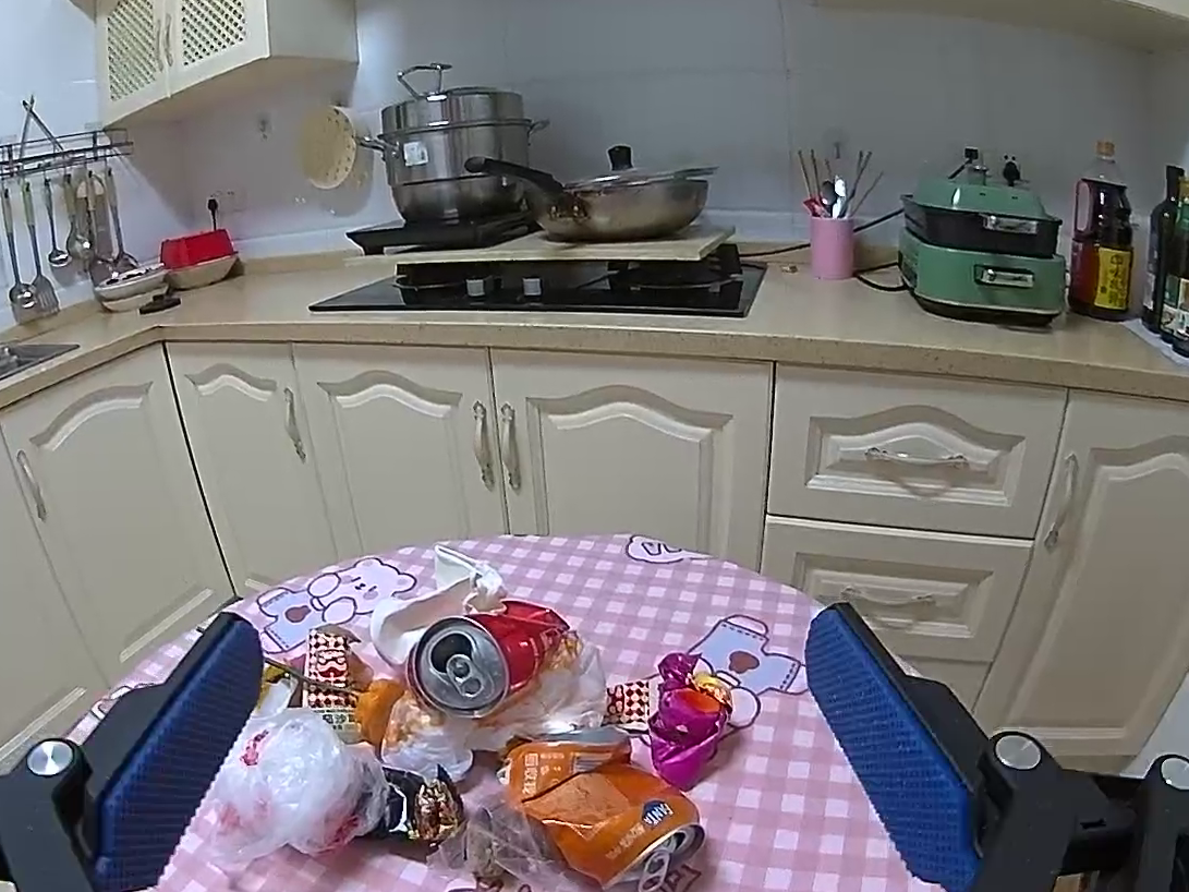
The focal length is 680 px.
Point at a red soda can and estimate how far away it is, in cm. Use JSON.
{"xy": [466, 664], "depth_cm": 32.5}
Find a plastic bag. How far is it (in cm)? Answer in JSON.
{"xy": [291, 787], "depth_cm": 27.6}
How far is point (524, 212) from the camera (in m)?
1.21
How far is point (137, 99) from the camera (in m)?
1.43
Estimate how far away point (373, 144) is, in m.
1.20
